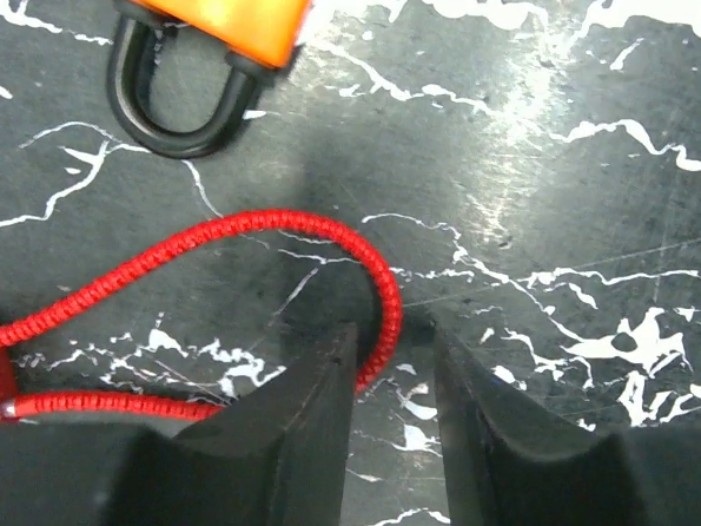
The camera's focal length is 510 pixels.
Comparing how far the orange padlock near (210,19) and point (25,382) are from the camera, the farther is point (25,382).
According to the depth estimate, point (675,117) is 14.0 cm from the camera.
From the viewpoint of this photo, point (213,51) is 13.2 cm away.
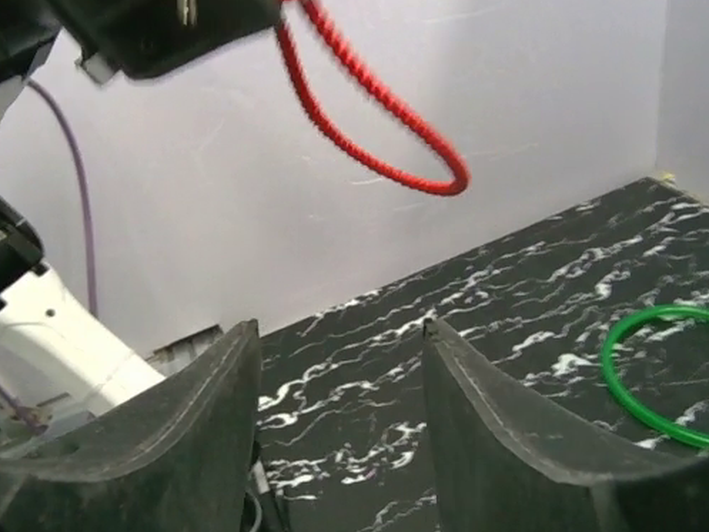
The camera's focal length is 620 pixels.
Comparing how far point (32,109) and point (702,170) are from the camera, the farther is point (702,170).
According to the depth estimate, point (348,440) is 68.0 cm from the camera.
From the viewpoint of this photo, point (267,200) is 80.2 cm away.
